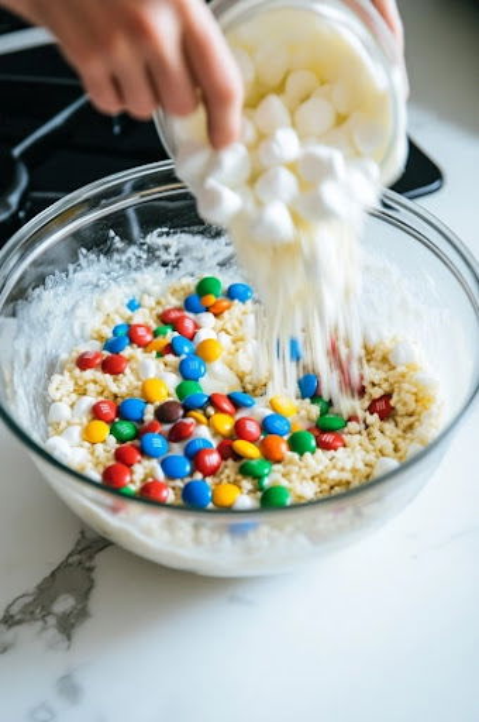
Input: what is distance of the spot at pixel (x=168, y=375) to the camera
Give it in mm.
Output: 705 millimeters
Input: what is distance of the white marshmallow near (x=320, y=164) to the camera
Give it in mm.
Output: 568 millimeters
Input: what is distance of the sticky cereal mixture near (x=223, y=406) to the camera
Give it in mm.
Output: 679 millimeters
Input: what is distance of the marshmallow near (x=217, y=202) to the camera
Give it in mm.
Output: 569 millimeters
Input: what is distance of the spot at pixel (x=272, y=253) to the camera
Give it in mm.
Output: 609 millimeters
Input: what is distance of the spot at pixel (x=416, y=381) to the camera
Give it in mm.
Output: 680 millimeters
